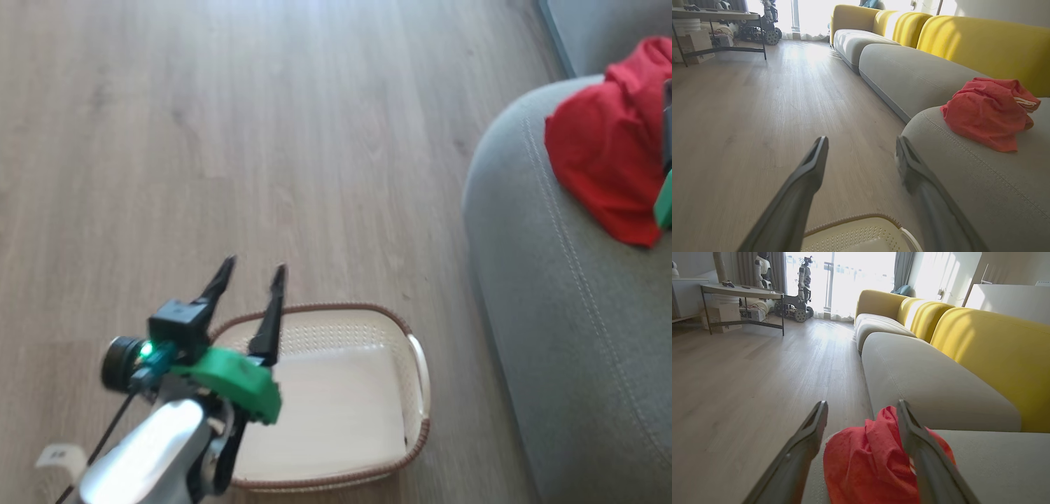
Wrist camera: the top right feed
Question: I'd like to know the width of the clothing @ [987, 111]. Report lengths in cm.
Answer: 21.9

